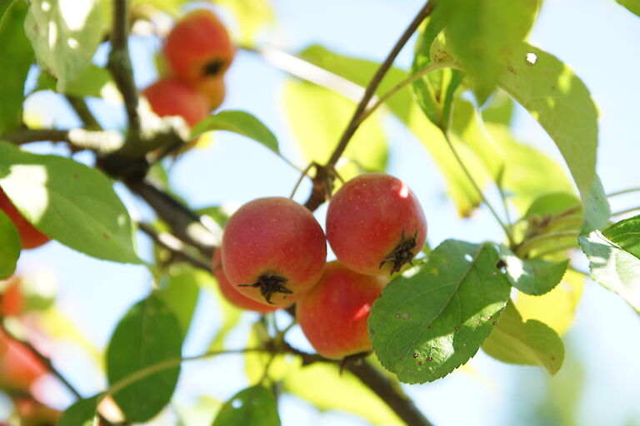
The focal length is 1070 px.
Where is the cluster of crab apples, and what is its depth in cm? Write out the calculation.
Pixel: (302, 269)
Opposite edges: (221, 289), (426, 225)
Apparent size = sqrt((426 - 221)^2 + (289 - 225)^2) = 215 px
Physical size: about 5.7 cm
Distance = focal length * physical size / apparent size = 1070 * 5.7 / 215 = 28.4 cm
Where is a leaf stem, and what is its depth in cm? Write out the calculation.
Pixel: (170, 364)
Opposite edges: (102, 396), (265, 349)
Apparent size = sqrt((265 - 102)^2 + (396 - 349)^2) = 170 px
Physical size: about 5.3 cm
Distance = focal length * physical size / apparent size = 1070 * 5.3 / 170 = 33.4 cm
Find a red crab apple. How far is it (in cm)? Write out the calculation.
Pixel: (273, 250)
Opposite edges: (261, 198), (285, 305)
Apparent size = sqrt((285 - 261)^2 + (305 - 198)^2) = 110 px
Physical size: about 2.9 cm
Distance = focal length * physical size / apparent size = 1070 * 2.9 / 110 = 28.2 cm
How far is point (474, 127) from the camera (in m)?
0.354
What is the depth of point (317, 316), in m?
0.300
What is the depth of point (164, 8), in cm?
46.8
